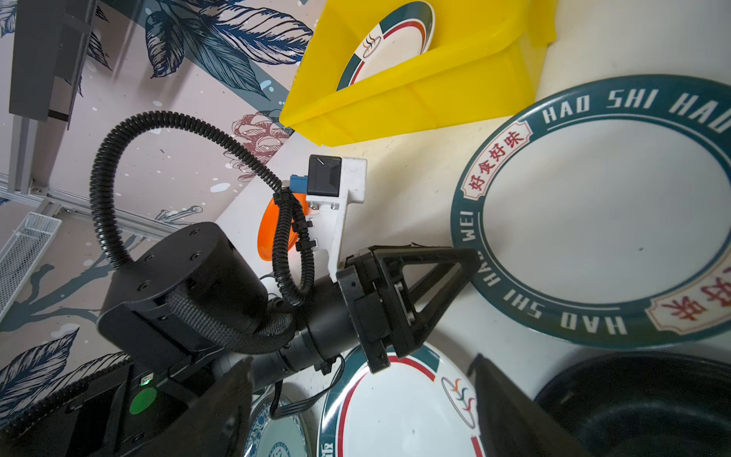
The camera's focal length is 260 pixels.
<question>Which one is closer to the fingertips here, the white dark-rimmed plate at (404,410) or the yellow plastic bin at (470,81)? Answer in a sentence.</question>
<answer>For the white dark-rimmed plate at (404,410) versus the yellow plastic bin, the item nearer the tool tip is the white dark-rimmed plate.</answer>
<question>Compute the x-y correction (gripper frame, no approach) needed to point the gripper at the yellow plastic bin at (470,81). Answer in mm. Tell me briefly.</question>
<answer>Move 94 mm right and 93 mm up.</answer>
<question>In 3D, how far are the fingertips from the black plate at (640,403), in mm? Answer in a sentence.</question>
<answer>The straight-line distance between the gripper tips and the black plate at (640,403) is 157 mm.</answer>
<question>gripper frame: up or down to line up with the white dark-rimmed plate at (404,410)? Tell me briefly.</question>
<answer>It's down in the gripper's frame.</answer>
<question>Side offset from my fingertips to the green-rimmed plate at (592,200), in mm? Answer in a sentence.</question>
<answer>The off-center distance of the green-rimmed plate at (592,200) from the gripper centerline is 166 mm right.</answer>
